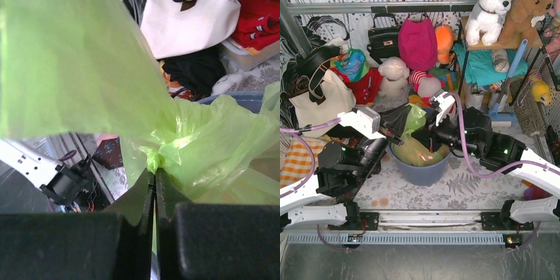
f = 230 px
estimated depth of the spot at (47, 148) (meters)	0.74
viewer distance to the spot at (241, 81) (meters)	0.57
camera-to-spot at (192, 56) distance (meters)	0.59
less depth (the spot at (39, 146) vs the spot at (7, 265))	spot at (7, 265)
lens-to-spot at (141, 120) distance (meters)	0.15
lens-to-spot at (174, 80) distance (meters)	0.62
